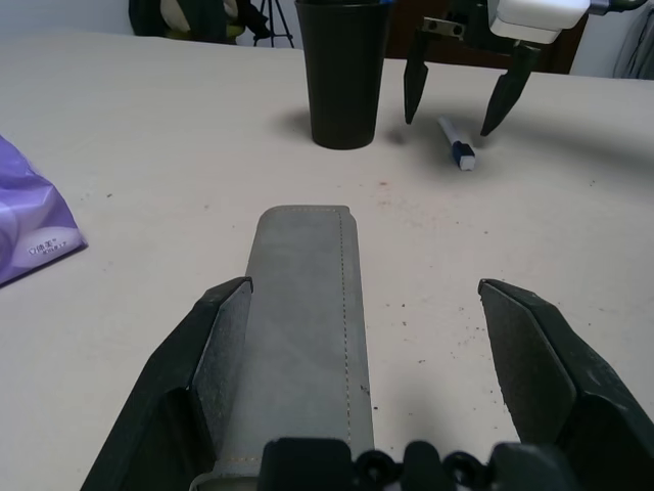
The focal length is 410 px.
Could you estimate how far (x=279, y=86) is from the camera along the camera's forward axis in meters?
0.538

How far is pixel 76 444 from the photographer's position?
15.4 cm

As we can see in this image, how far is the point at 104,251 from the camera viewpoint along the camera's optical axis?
0.253 m

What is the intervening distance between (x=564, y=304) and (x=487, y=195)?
0.378ft

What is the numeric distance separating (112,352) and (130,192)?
162mm

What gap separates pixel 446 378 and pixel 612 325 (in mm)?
94

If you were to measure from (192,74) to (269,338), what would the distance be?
557mm

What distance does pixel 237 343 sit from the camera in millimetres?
108

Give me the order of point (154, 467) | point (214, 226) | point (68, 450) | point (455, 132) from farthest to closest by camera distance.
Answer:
point (455, 132)
point (214, 226)
point (68, 450)
point (154, 467)

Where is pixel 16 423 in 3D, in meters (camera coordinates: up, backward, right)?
(-0.070, -0.160, -0.125)

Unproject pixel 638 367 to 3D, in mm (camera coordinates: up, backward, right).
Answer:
(-52, -178, 139)

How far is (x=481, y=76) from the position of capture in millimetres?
570

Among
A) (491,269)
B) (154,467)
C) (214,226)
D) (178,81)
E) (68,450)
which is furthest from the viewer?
(178,81)

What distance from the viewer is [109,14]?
1.471 meters

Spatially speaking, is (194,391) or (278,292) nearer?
(194,391)

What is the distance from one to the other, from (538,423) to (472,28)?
0.917ft

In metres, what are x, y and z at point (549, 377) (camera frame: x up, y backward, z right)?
(-0.026, -0.083, 0.046)

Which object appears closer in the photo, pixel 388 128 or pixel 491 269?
pixel 491 269

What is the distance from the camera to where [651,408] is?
0.532 feet

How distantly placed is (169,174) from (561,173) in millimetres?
327

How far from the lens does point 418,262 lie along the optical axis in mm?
240

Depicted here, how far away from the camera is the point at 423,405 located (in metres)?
0.165

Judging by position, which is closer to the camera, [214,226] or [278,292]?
[278,292]
